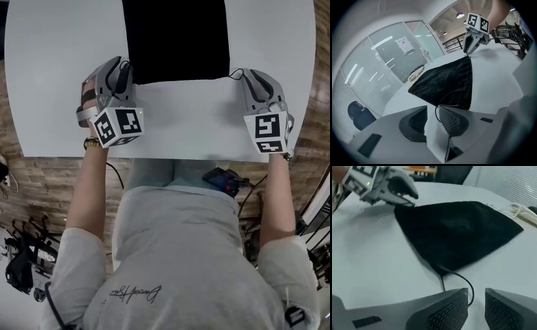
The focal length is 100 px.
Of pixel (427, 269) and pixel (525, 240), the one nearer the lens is pixel (427, 269).
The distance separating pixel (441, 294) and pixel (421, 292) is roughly 5.0 cm.
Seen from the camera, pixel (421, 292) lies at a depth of 13.6 cm.
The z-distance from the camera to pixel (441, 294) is 9.5 cm.
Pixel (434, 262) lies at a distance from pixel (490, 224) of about 20.4 cm.
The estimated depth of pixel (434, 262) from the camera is 16.4 cm.
